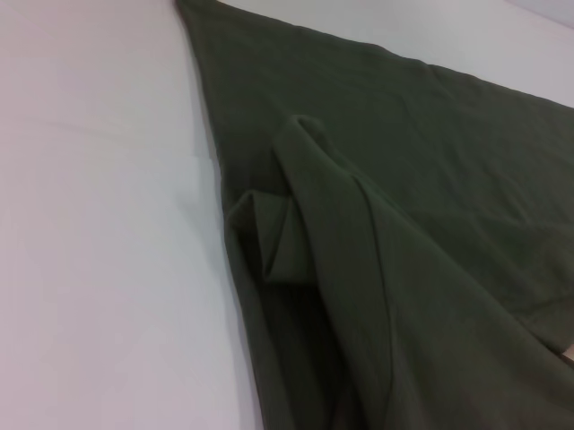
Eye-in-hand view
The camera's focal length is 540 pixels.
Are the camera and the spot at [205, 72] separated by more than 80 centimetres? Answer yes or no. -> No.
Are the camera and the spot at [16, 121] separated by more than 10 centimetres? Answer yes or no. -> Yes.
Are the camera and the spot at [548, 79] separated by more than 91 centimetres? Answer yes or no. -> No.
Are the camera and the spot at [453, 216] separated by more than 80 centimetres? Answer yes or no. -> No.
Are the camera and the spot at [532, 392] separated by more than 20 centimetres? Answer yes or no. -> Yes.
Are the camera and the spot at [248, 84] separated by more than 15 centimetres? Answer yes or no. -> Yes.
